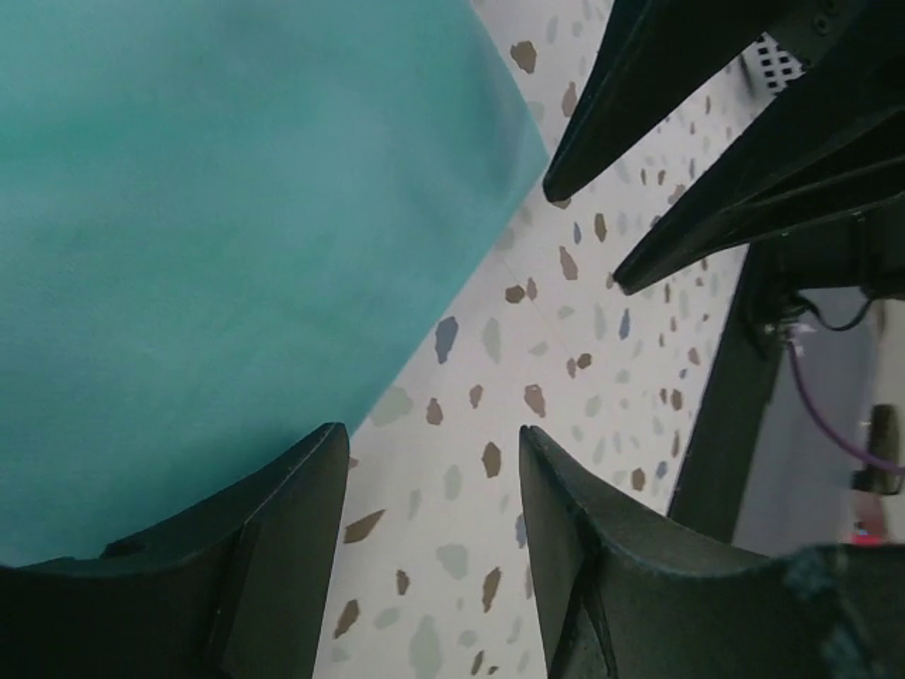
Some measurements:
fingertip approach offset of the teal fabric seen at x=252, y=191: 5.7 cm
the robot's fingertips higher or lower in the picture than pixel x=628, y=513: higher
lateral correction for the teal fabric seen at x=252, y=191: 5.1 cm left
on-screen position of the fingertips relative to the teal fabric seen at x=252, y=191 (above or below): below
